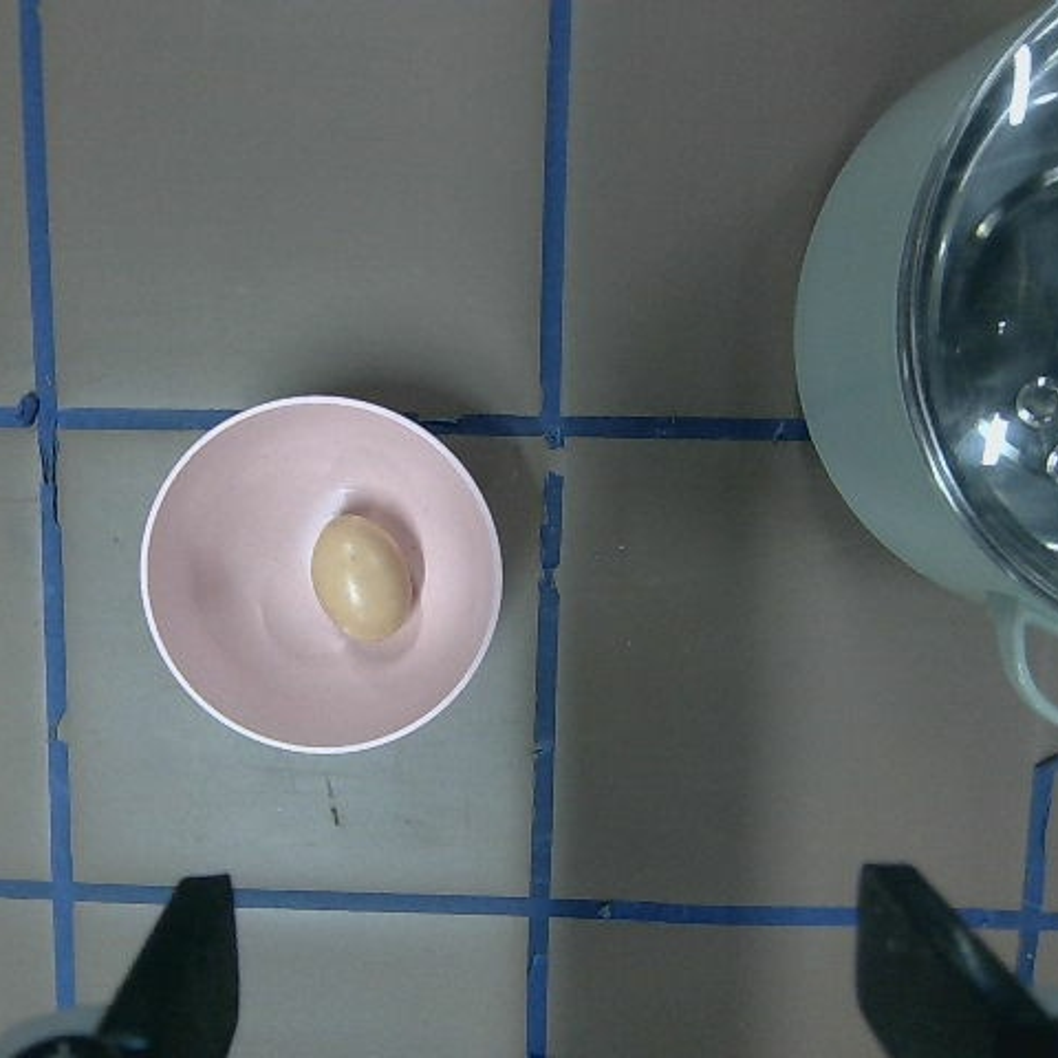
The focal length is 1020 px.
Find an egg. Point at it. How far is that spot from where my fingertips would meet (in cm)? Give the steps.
Where the fingertips would meet: at (539, 899), depth ≈ 16.0 cm
Egg: at (362, 585), depth ≈ 44.9 cm
Ahead = object depth − fingertip depth = 44.9 − 16.0 = 28.9 cm
Right of the fingertips ≈ -5.5 cm
Down from the fingertips ≈ -3.4 cm
Distance = √(ahead² + right² + down²) = √(28.9² + (-5.5)² + (-3.4)²) = 29.6 cm
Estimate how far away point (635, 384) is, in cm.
47.2
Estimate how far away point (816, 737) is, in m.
0.491
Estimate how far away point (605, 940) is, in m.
0.508
